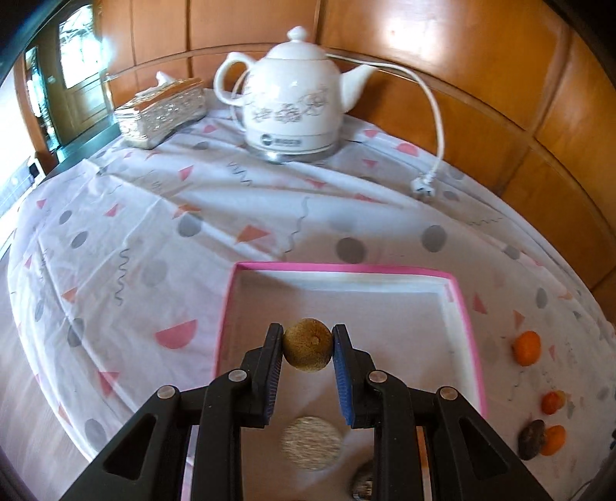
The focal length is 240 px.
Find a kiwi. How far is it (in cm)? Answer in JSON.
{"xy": [308, 341], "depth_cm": 10.3}
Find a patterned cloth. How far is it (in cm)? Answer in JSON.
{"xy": [127, 247], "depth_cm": 20.5}
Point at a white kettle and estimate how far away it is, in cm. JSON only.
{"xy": [296, 98], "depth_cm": 23.3}
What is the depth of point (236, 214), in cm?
23.9
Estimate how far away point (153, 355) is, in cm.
14.9
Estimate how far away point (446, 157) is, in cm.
32.0
